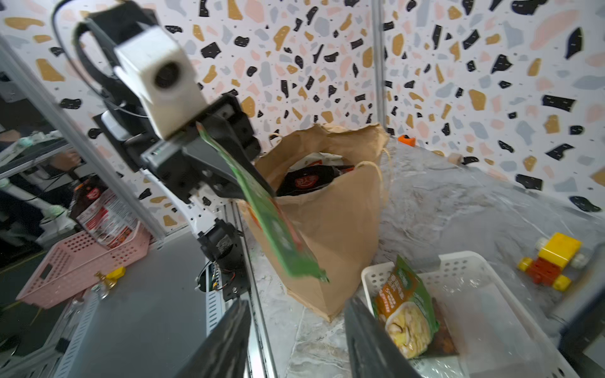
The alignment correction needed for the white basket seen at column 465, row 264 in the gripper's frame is 0.299 meters to the right and 0.197 meters down.
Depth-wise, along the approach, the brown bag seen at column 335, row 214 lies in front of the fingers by 0.204 meters.
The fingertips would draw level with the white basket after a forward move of 0.223 meters.
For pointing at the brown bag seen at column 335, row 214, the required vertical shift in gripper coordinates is down.
